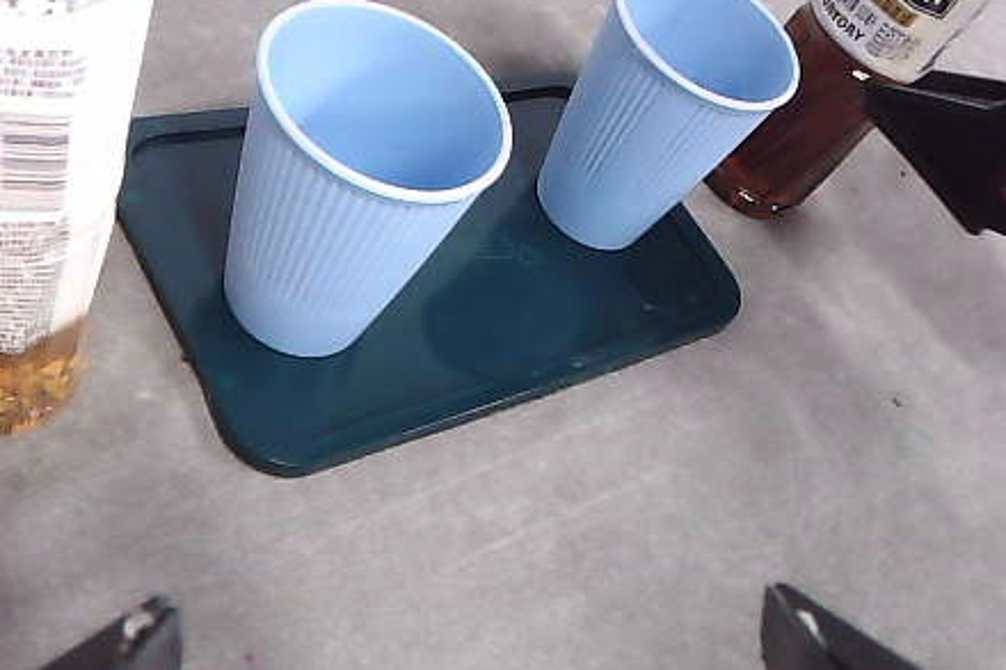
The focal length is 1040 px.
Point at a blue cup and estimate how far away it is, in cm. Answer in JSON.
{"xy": [657, 140], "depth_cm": 42.2}
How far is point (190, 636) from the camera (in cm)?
32.3
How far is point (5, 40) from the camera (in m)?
0.205
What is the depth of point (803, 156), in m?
0.520
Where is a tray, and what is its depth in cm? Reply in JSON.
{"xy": [515, 312], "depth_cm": 44.6}
